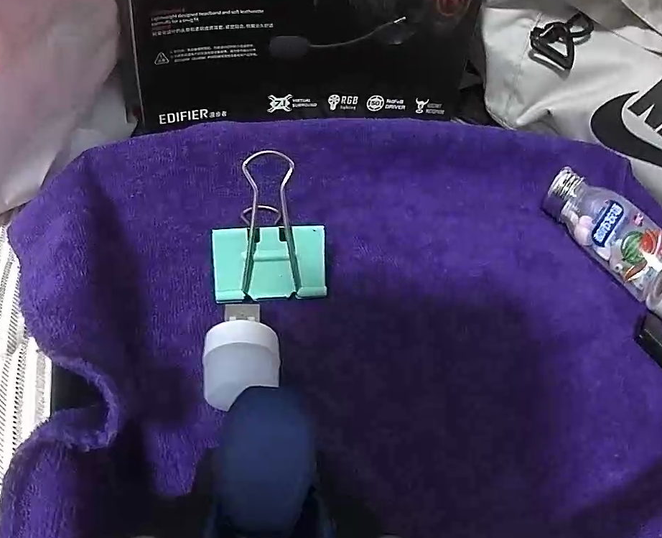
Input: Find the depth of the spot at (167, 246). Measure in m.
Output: Maybe 0.17 m.
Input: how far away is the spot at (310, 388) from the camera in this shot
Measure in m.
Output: Roughly 0.14 m.
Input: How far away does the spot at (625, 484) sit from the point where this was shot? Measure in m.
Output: It's about 0.13 m away.
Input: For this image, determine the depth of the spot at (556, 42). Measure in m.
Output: The depth is 0.25 m.
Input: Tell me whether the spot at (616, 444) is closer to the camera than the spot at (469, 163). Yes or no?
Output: yes
